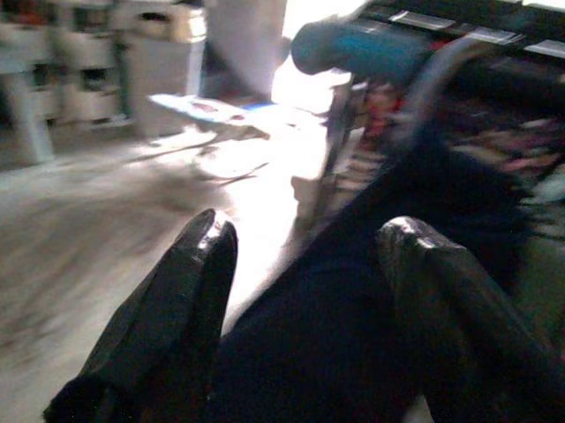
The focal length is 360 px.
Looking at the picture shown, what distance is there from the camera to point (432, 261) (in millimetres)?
74

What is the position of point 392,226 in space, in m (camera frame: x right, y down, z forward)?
(0.031, 0.005, 0.101)

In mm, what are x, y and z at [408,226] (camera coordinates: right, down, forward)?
(33, 5, 94)

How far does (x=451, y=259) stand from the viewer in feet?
0.237

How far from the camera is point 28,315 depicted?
92.0cm

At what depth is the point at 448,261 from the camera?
0.072 meters

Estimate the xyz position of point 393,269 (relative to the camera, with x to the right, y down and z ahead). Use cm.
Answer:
(3.1, 1.7, 9.8)

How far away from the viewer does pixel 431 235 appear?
0.276 ft

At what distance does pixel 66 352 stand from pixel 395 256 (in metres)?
1.014

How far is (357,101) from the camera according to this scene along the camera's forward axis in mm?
978

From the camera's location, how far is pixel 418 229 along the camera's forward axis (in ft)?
0.293

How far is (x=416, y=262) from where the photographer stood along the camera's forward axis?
0.268 ft

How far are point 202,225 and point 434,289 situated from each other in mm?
54

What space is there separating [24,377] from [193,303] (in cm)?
102.7

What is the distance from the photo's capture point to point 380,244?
0.110m

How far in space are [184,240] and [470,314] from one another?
5.8 centimetres
